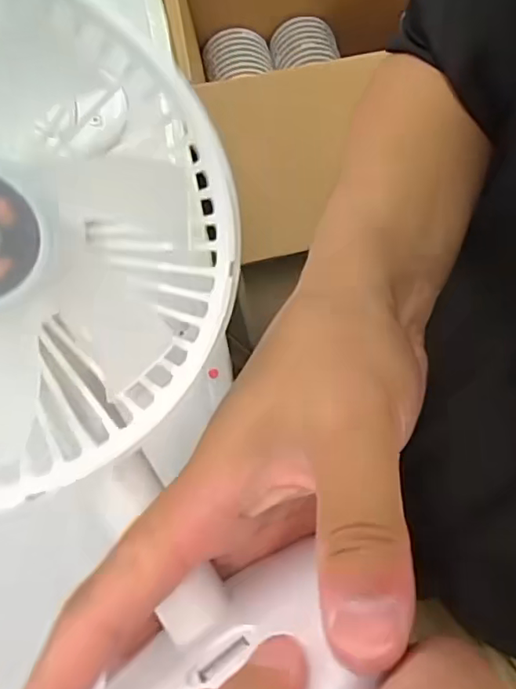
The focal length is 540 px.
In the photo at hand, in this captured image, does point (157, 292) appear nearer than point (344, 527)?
No

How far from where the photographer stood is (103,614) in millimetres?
151

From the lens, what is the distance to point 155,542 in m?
0.156

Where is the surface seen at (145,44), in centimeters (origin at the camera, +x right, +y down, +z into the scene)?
(-2.7, -7.4, 13.4)

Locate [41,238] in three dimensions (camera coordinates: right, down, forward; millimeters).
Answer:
(-53, -27, 141)

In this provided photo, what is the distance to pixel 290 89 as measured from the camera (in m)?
0.471

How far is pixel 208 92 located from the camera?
482 mm

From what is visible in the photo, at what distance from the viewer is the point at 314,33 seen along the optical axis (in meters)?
0.857

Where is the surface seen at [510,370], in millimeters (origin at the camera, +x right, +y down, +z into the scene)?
(119, 12, 244)

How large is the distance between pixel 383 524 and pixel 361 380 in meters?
0.035

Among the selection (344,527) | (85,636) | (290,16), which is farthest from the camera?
(290,16)

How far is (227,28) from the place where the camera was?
0.850 metres

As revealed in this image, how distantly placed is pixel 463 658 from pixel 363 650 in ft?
0.069

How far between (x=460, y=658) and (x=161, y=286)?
4.63 inches

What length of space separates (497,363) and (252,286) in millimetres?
292

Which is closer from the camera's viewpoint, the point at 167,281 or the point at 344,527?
the point at 344,527

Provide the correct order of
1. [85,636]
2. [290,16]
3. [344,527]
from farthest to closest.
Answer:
[290,16]
[85,636]
[344,527]

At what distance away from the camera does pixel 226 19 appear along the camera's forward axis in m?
0.837

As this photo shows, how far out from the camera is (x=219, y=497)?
15.7 cm

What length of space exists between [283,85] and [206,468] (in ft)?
1.354

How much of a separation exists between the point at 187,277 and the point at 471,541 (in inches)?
9.54

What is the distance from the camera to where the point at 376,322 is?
0.513ft

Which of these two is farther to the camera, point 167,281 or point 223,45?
point 223,45
